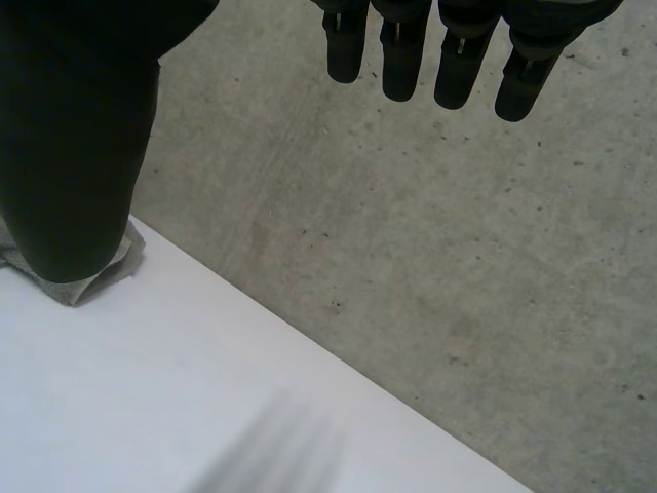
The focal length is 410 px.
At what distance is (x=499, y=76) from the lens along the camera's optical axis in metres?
0.58

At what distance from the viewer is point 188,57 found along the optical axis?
2.359 feet

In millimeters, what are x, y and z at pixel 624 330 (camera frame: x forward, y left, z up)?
(561, -420, -122)

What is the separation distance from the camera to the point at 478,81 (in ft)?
1.93

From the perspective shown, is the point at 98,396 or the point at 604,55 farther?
the point at 604,55

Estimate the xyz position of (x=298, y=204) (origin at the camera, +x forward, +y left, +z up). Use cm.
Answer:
(68.4, 4.5, 6.4)

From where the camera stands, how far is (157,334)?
19.01 inches

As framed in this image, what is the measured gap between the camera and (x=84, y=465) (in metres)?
0.30

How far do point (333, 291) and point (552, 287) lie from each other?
0.33 meters

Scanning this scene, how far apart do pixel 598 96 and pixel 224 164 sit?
582mm

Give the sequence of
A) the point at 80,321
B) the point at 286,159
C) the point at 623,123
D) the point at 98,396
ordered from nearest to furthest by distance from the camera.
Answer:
the point at 98,396 → the point at 80,321 → the point at 623,123 → the point at 286,159

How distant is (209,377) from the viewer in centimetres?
46.2

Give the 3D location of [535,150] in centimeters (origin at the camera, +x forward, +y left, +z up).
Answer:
(57.5, -30.1, 13.2)

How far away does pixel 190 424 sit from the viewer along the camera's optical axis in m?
0.38

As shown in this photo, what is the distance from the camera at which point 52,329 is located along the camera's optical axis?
0.40 m

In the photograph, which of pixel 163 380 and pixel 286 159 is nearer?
pixel 163 380

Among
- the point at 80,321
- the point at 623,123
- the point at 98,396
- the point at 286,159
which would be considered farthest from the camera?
the point at 286,159

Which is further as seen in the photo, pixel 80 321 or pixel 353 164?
pixel 353 164

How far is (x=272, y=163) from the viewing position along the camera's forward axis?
0.69 meters

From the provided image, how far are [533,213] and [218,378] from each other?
0.48 meters

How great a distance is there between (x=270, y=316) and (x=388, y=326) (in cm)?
19.9

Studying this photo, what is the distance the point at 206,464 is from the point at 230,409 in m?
0.08

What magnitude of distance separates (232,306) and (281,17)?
48.1 cm
